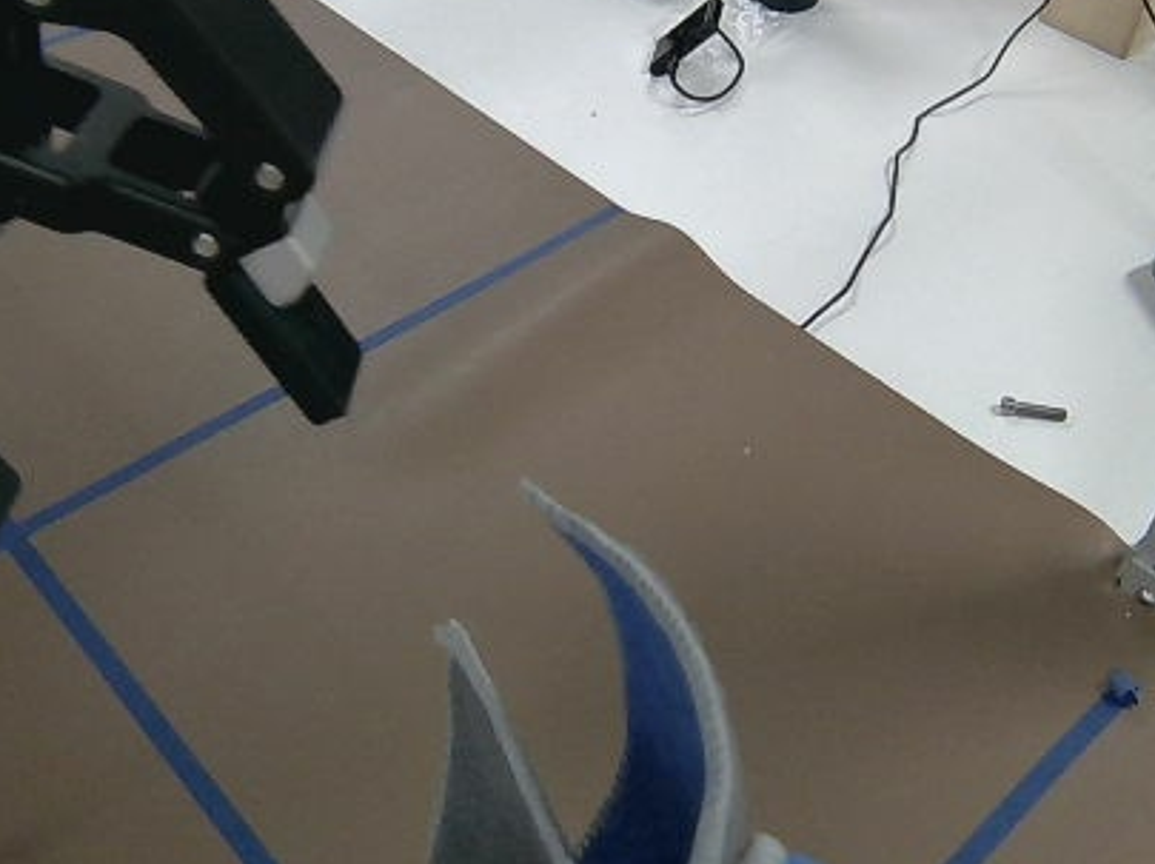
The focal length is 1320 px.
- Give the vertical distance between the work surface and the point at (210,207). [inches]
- Its height is 12.9 inches.
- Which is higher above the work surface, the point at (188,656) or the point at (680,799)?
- The point at (680,799) is higher.
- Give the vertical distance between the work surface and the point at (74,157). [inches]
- Its height is 13.4 inches.
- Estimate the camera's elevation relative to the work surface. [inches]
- The camera is at 19.6 inches.
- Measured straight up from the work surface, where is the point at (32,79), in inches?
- It's 14.0 inches up.
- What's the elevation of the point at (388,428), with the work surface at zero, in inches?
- It's 0.0 inches up.
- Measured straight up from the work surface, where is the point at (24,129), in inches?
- Its height is 13.7 inches.
